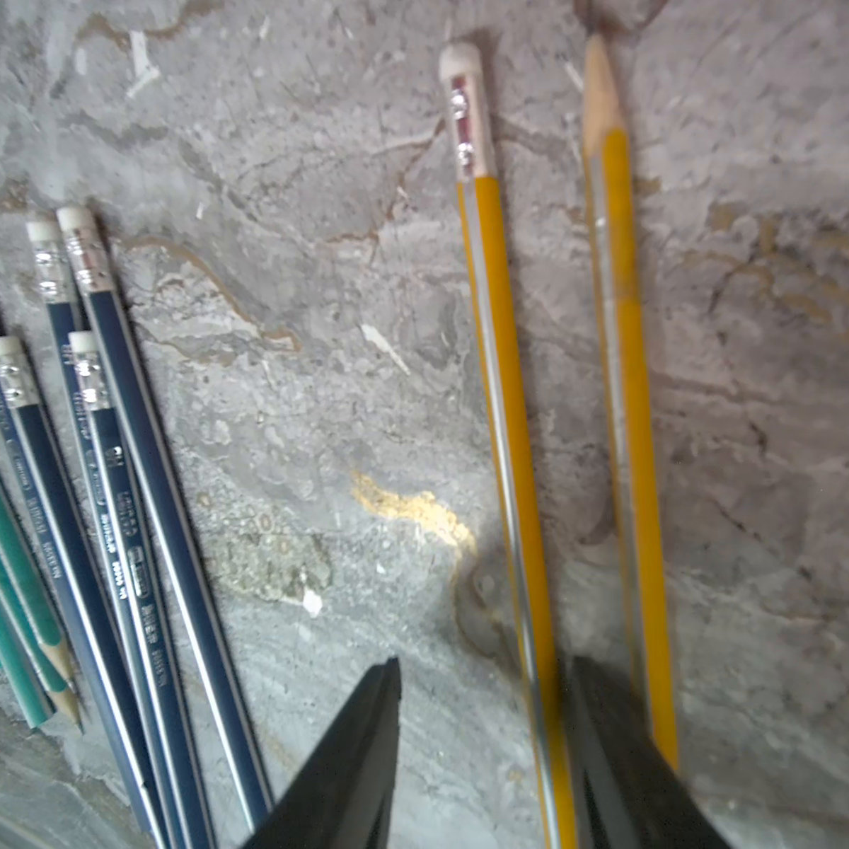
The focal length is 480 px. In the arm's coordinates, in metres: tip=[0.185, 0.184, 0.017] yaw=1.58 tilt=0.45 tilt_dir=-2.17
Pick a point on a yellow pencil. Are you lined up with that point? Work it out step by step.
Yellow pencil: at (461, 63)
Spot straight below the gripper: (508, 658)
Offset right in the picture ≈ -0.009 m
Offset up in the picture ≈ 0.108 m
Picture right, in the arm's axes = (cos(yaw), sin(yaw)) = (cos(1.58), sin(1.58)) = (-0.009, 1.000)
Picture up, in the arm's axes = (-sin(yaw), cos(yaw)) = (-1.000, -0.009)
Move = offset right × picture right + offset up × picture up = -0.009 × (-0.009, 1.000) + 0.108 × (-1.000, -0.009) = (-0.108, -0.010) m
New position = tip + move = (0.185, 0.184) + (-0.108, -0.010) = (0.077, 0.174) m
Length of the move = √((-0.108)² + (-0.010)²) = 0.108 m
Lined up (within 0.02 m)? 0.108 ≥ 0.02, so no
